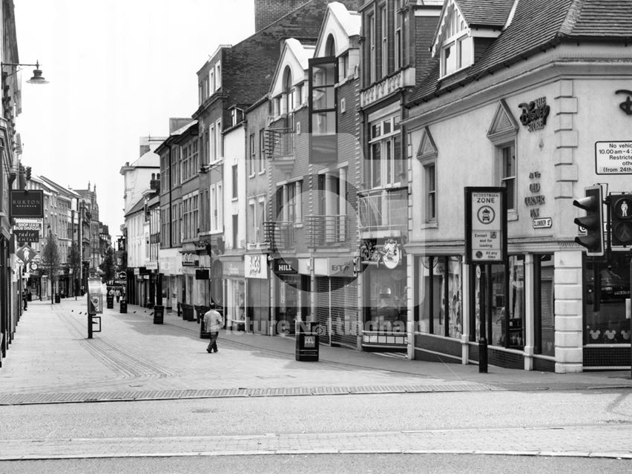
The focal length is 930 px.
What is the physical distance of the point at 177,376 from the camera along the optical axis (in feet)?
68.4

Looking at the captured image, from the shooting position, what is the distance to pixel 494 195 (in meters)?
19.6

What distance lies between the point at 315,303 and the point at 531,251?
1648 cm

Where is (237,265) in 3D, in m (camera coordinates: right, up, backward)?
(-3.77, -1.39, -44.85)

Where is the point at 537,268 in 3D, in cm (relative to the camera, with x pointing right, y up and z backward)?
(454, -65, -1911)

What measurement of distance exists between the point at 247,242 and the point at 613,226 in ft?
94.4

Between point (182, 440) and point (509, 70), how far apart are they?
1202cm

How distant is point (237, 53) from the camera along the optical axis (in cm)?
4763

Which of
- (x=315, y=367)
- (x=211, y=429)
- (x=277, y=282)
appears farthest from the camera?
(x=277, y=282)

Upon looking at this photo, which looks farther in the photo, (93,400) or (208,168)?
(208,168)

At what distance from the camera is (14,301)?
41.4 metres

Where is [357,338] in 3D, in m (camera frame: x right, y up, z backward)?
(1.37, -3.32, -30.42)

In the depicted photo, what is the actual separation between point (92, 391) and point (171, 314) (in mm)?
48800

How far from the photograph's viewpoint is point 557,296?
59.7ft

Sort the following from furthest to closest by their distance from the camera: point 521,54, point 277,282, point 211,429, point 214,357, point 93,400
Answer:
1. point 277,282
2. point 214,357
3. point 521,54
4. point 93,400
5. point 211,429

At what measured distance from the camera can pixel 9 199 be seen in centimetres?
2923

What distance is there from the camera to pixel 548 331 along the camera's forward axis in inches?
741

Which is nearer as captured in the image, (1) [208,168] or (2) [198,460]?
(2) [198,460]

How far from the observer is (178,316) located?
6165 cm

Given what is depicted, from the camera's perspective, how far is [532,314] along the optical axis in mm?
19239

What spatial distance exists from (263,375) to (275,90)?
20.7 m

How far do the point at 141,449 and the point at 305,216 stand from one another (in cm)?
2451
